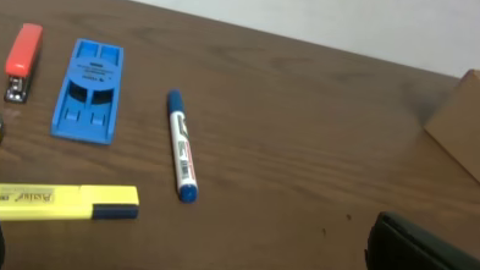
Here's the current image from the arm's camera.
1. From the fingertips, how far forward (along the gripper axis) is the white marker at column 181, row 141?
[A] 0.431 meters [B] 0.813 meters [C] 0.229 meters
[C]
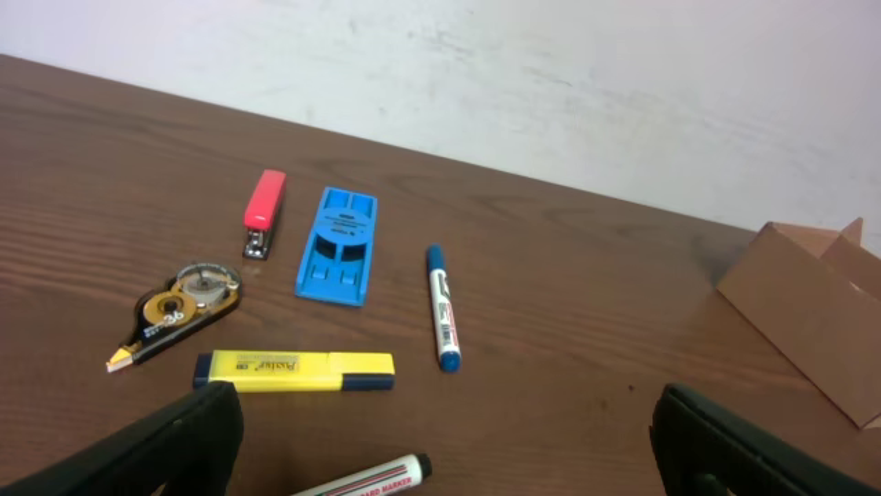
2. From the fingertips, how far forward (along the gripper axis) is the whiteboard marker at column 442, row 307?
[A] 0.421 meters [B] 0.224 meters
[B]
